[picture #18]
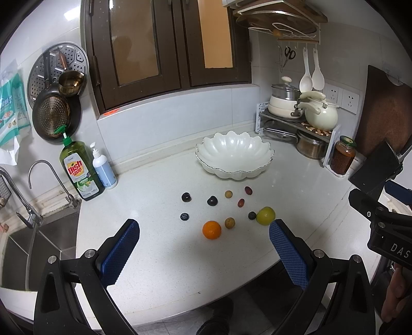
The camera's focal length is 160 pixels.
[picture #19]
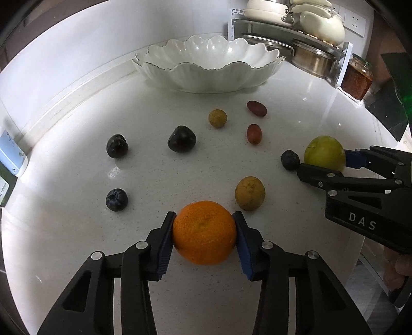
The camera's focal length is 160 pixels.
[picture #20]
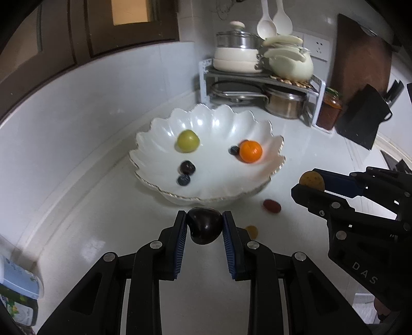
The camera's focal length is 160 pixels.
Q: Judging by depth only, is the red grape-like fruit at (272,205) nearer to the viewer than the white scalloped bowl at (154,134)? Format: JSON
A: {"answer": true}
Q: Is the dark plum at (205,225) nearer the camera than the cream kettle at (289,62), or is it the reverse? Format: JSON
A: {"answer": "dark plum"}
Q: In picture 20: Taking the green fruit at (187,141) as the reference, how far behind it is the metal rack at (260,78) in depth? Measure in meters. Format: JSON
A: {"answer_m": 0.079}
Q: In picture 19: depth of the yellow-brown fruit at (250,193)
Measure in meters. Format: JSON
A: {"answer_m": 0.117}
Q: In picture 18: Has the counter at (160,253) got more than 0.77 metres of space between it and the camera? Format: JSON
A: {"answer": false}
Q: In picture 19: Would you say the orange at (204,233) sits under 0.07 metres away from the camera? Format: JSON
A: {"answer": false}
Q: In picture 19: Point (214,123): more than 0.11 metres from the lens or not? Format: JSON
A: {"answer": true}
